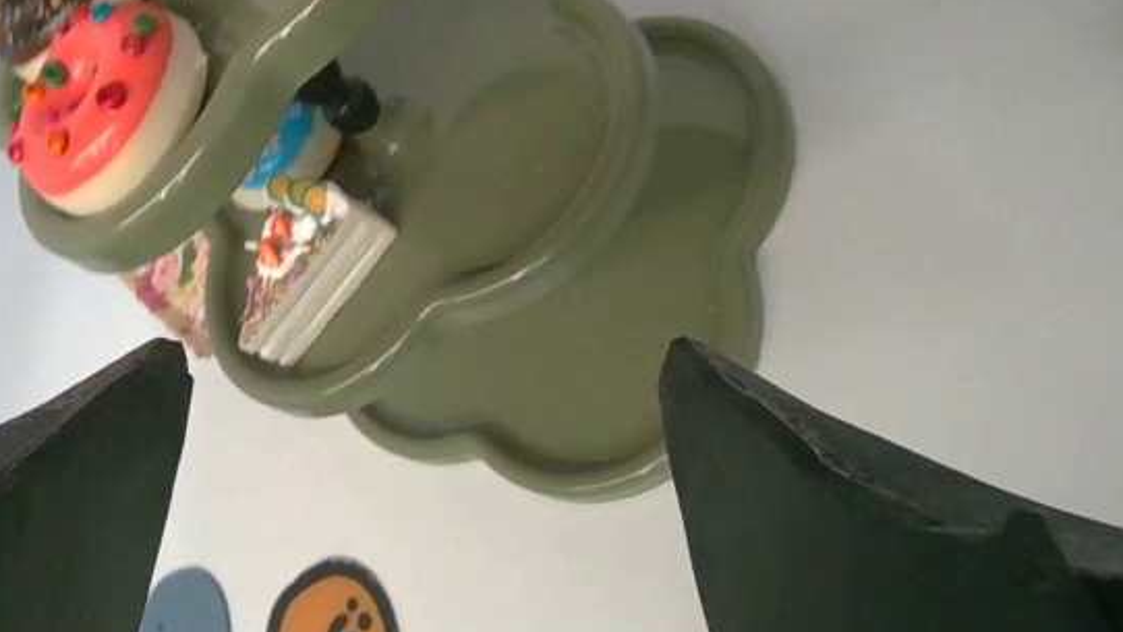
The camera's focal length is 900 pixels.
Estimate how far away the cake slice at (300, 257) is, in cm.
35.3
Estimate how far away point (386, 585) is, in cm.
46.3
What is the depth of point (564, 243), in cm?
29.8
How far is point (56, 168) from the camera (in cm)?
25.3
